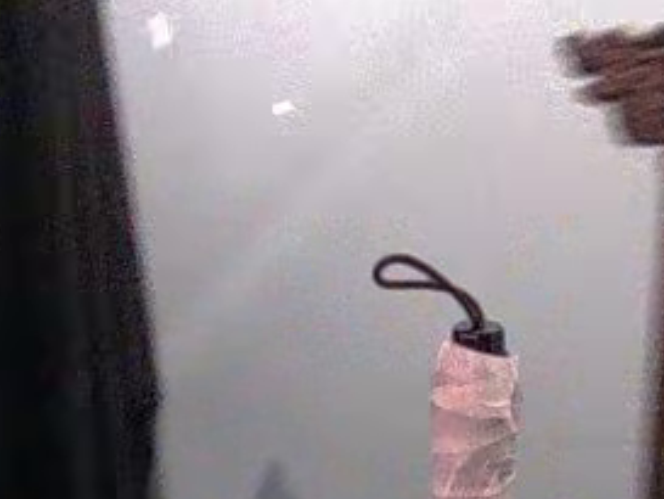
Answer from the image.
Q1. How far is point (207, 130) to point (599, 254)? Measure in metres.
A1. 0.413m

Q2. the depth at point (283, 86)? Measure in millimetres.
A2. 735mm

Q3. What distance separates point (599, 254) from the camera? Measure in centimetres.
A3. 51.4cm

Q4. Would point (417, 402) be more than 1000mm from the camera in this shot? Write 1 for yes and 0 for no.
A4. 0

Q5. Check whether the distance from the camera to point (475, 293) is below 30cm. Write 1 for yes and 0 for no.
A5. 0

